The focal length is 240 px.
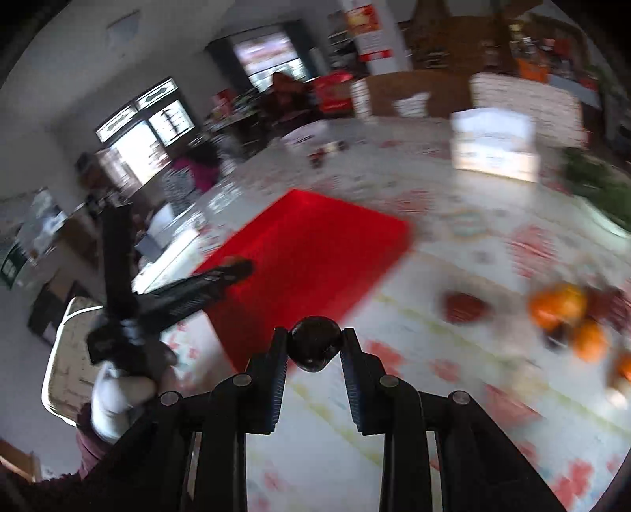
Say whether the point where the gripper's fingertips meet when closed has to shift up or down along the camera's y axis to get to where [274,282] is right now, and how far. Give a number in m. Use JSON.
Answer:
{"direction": "up", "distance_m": 0.023}

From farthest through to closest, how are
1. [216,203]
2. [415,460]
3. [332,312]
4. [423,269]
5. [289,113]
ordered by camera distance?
[289,113] > [216,203] > [423,269] > [332,312] > [415,460]

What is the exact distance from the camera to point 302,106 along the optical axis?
303.0 cm

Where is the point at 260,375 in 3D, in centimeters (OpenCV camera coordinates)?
(-1.9, 3.9, 8.3)

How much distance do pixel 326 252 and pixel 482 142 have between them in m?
0.30

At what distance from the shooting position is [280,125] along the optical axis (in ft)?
9.53

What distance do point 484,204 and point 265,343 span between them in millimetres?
330

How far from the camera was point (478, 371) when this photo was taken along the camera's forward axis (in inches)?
5.94

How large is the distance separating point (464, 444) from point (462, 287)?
7.72 inches

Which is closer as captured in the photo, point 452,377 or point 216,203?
point 452,377

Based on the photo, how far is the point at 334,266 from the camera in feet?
0.94

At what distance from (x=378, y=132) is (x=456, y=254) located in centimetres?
46.4

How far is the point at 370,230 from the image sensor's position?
30.1cm

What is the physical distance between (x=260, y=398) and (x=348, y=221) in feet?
0.95

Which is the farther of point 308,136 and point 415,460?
point 308,136

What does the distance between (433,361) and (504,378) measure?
68 millimetres

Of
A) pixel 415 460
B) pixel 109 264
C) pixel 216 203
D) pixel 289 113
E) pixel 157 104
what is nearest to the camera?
pixel 415 460

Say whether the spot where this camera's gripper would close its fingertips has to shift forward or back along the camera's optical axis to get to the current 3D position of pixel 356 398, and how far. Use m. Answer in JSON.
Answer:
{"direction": "back", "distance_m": 0.055}

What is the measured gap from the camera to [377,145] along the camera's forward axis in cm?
48.7

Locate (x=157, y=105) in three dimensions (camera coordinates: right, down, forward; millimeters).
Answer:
(-3158, -3421, 3309)

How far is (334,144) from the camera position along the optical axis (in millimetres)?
537

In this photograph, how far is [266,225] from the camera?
15.55 inches

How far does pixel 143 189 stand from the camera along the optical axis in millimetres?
3676

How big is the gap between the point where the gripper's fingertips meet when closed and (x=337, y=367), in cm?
9.6

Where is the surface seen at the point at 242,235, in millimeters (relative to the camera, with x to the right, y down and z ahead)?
(-111, -59, 377)

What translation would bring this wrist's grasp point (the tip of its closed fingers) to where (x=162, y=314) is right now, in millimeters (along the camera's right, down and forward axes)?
(-103, -7, 13)

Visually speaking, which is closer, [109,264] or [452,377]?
[109,264]
